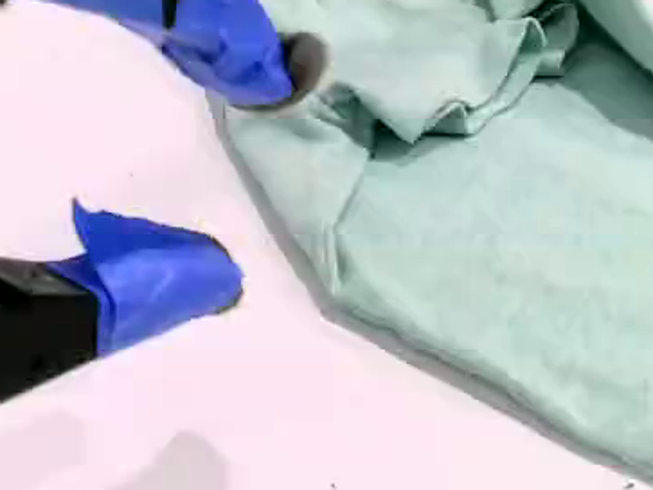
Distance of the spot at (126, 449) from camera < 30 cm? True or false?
true
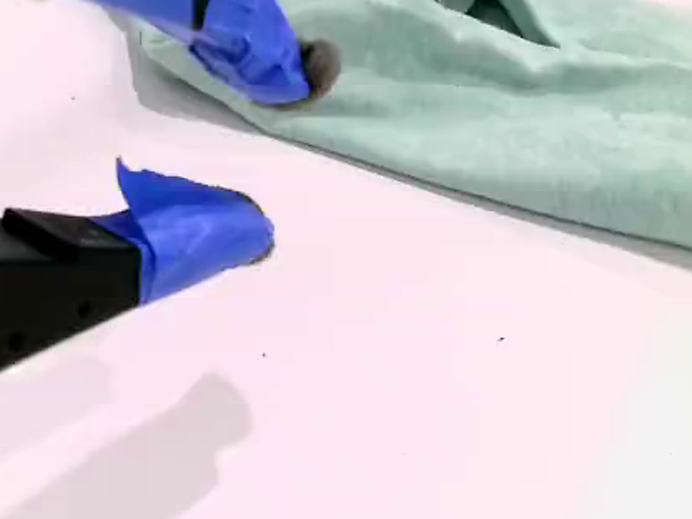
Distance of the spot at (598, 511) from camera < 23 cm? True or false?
true
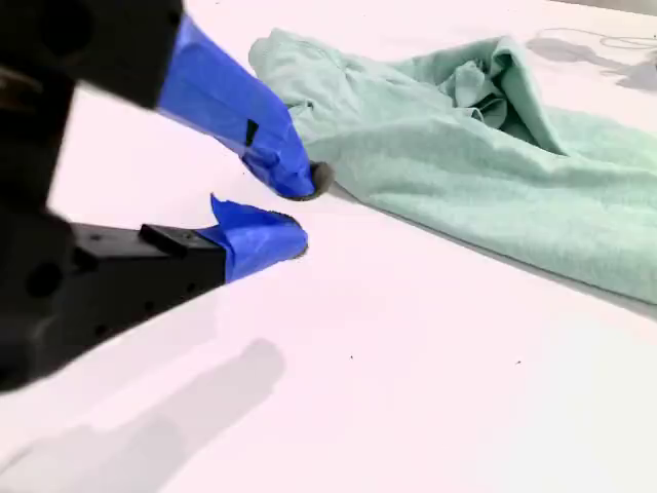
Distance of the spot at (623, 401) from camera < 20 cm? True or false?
true
